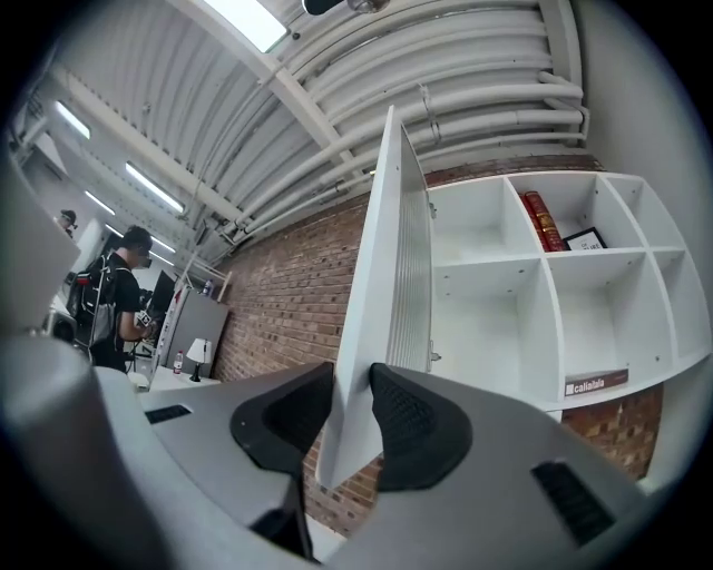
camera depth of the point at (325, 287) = 104.3 cm.
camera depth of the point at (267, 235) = 211.2 cm.
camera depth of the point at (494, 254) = 52.8 cm.
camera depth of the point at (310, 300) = 107.1 cm.
